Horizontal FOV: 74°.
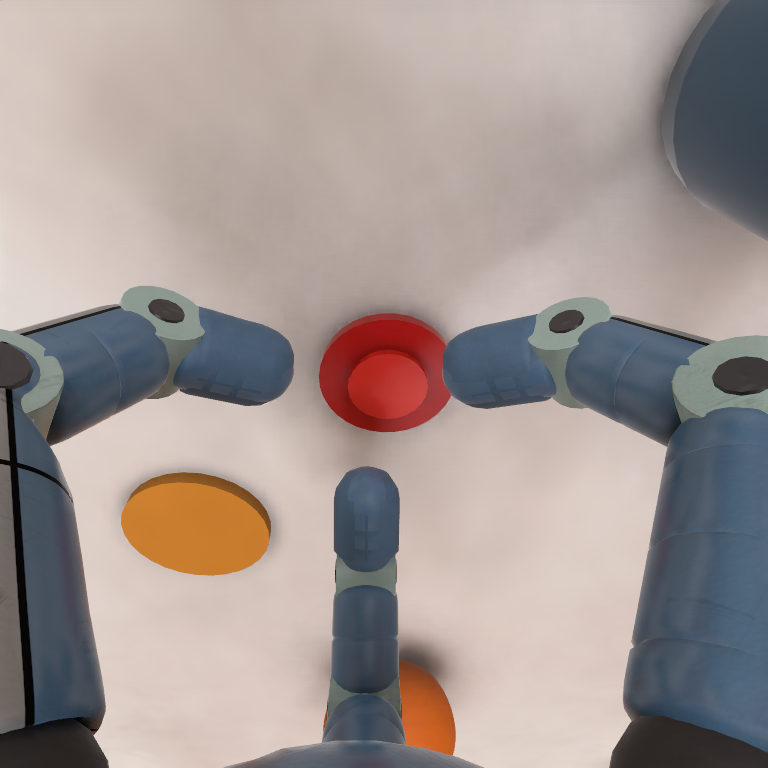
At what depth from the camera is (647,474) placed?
19.0cm

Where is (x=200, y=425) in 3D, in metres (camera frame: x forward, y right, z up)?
(0.172, -0.062, -0.014)

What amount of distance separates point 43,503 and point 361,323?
9.7 centimetres

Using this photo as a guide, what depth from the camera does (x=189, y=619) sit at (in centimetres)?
24.2

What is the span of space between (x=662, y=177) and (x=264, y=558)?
196 millimetres

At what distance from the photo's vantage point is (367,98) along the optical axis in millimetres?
117

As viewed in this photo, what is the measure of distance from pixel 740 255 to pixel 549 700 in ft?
0.90

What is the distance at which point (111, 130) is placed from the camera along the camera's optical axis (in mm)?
119

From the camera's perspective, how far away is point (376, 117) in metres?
0.12

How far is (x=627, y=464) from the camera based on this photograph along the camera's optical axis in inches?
7.35

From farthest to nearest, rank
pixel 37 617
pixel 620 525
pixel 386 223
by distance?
1. pixel 620 525
2. pixel 386 223
3. pixel 37 617

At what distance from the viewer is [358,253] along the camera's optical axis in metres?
0.14

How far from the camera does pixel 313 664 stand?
0.883 feet

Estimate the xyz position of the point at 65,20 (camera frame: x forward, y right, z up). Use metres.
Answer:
(0.107, -0.067, 0.077)

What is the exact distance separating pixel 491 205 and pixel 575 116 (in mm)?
27

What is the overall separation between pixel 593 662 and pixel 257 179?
0.29 m

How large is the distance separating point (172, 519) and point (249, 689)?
15.1cm

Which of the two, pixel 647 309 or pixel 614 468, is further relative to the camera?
pixel 614 468

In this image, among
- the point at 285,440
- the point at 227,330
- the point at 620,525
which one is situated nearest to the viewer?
the point at 227,330

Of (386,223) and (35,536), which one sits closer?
(35,536)

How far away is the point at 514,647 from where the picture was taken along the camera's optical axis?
26.3 centimetres

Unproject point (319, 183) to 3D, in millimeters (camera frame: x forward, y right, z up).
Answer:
(127, -16, 50)

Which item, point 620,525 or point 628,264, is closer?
point 628,264
